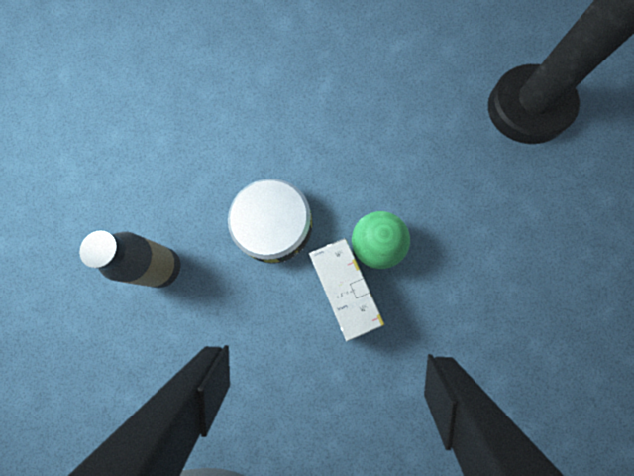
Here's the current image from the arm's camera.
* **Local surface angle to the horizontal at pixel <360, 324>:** 0 deg
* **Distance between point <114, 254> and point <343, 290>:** 19 cm
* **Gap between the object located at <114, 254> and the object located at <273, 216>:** 7 cm
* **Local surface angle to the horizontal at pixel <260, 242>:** 0 deg
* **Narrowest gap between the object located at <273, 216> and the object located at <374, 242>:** 4 cm
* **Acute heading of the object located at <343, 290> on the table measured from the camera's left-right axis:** 67 deg
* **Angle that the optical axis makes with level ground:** 77 deg
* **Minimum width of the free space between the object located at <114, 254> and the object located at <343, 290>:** 14 cm
